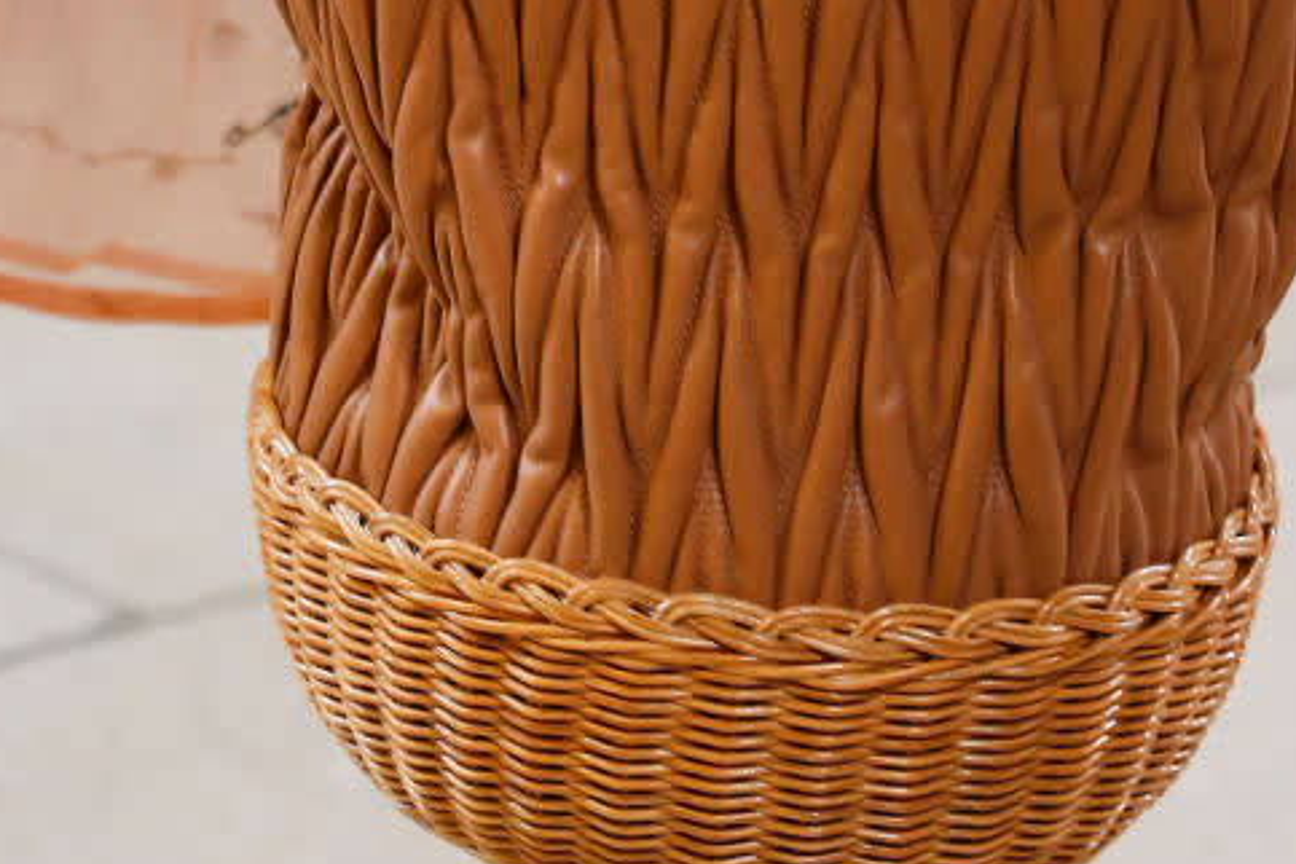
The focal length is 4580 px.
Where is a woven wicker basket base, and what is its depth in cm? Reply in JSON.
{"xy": [744, 707], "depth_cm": 103.8}
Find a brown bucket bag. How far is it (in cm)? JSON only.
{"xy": [792, 178], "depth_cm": 101.8}
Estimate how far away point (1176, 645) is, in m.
1.073
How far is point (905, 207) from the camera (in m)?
1.017
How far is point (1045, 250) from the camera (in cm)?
102.4
